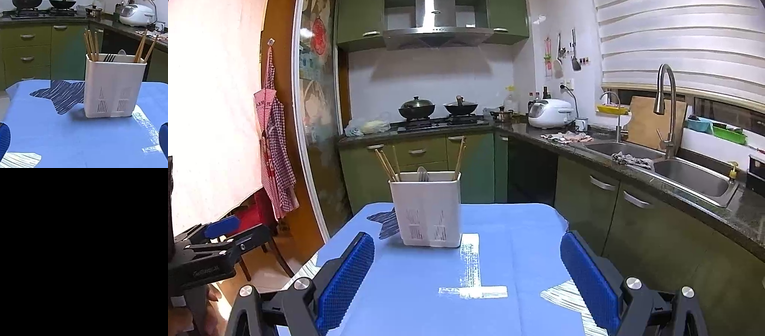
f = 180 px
estimated depth of the blue bench seen at (74, 164): 0.33 m
distance from camera to pixel (151, 1): 1.67 m
estimated depth of pixel (17, 32): 1.53 m
pixel (58, 22) camera distance: 1.66 m
